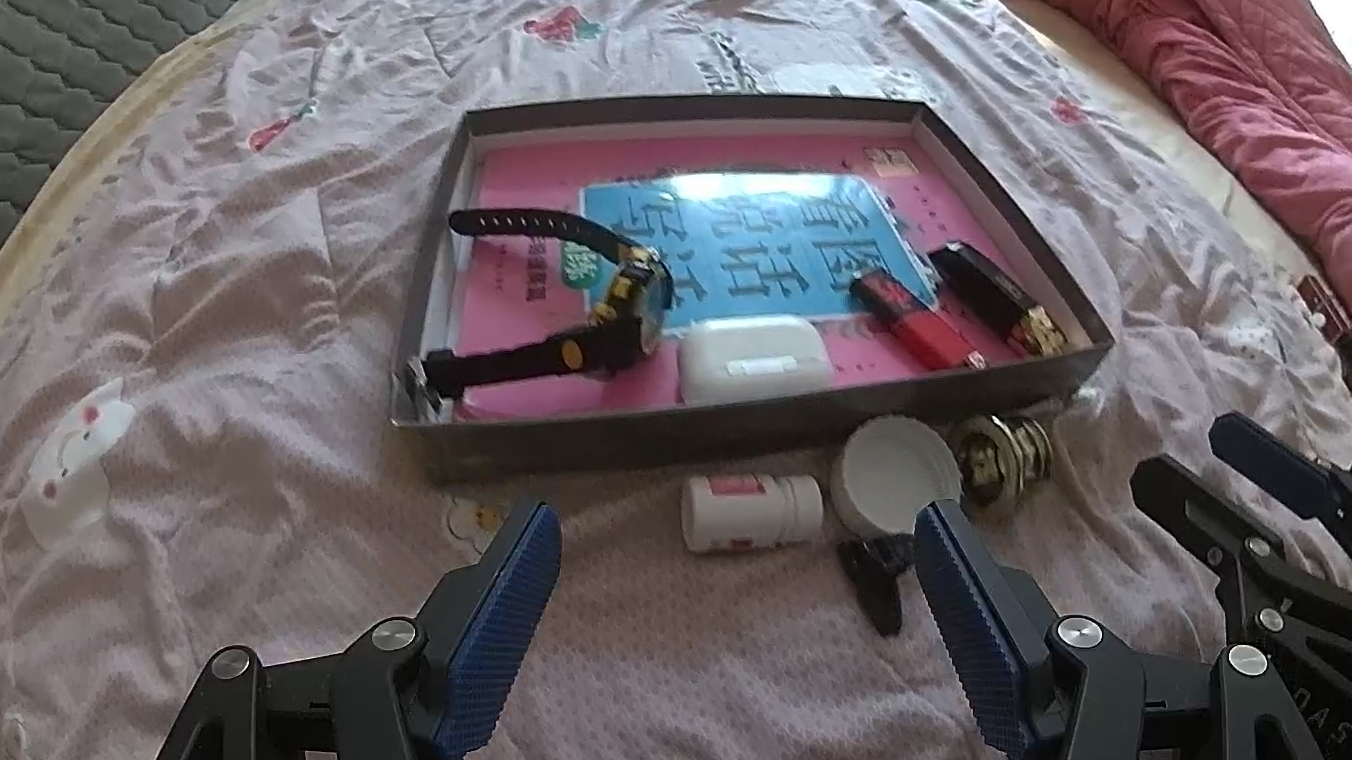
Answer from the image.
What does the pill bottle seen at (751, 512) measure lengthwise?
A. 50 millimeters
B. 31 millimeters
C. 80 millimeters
A
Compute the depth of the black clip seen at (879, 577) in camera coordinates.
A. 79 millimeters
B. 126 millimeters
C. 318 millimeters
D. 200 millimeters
D
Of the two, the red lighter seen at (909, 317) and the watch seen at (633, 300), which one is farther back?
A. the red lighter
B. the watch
A
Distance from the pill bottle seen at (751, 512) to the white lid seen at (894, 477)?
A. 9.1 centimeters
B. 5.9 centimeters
B
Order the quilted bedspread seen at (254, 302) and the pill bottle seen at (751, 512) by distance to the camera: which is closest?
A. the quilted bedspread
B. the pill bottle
B
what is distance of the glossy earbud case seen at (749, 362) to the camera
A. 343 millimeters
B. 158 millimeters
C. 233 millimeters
C
